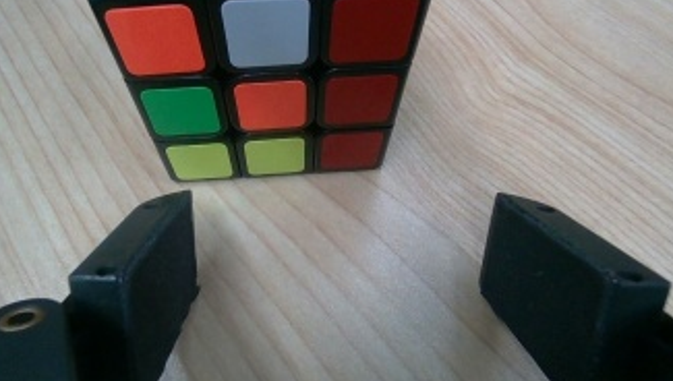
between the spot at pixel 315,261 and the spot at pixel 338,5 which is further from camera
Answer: The spot at pixel 315,261.
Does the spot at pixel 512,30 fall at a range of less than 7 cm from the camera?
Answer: No.
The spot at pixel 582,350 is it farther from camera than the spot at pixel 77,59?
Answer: No.
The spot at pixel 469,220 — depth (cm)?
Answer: 11.6 cm.
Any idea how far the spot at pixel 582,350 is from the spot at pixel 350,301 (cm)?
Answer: 4.8 cm.
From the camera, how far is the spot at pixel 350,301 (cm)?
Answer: 10.2 cm.
